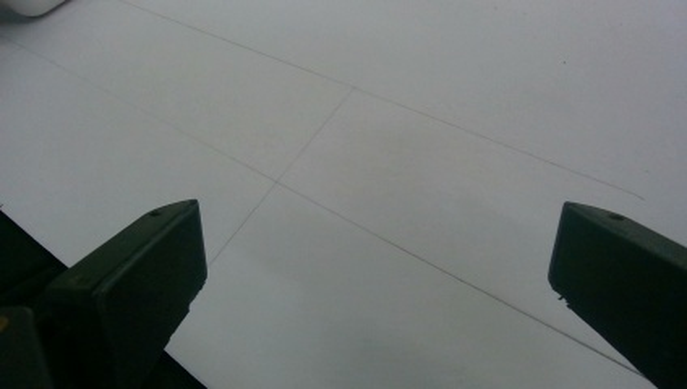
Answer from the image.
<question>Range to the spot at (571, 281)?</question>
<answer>3.5 inches</answer>
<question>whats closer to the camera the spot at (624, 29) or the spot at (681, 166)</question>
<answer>the spot at (681, 166)</answer>
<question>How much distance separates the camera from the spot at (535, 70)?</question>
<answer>9.7 inches</answer>
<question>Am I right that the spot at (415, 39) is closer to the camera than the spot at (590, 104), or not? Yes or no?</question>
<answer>no</answer>
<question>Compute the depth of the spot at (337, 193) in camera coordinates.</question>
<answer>8.4 inches</answer>
